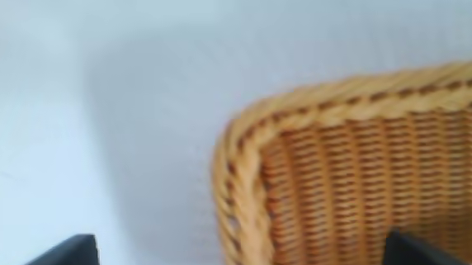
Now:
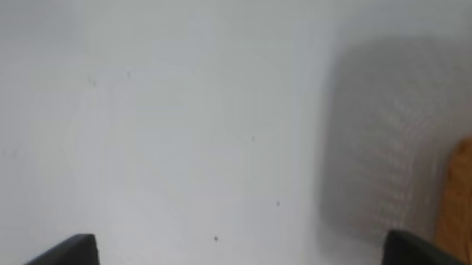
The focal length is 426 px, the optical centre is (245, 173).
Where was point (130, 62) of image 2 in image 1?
out of view
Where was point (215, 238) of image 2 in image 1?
out of view
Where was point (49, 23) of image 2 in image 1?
out of view
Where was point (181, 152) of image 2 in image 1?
out of view
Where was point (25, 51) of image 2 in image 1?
out of view
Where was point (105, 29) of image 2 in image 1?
out of view
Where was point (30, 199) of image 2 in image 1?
out of view
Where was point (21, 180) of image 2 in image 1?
out of view
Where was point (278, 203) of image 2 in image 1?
hidden
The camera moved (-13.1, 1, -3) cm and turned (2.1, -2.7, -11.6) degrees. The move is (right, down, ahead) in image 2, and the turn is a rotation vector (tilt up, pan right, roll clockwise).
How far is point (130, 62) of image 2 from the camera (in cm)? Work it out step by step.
Match in image 1: out of view, so can't triangulate
Depth ≈ 27.2 cm
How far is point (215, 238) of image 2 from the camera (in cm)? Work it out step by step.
Match in image 1: out of view, so can't triangulate
Depth ≈ 31.0 cm
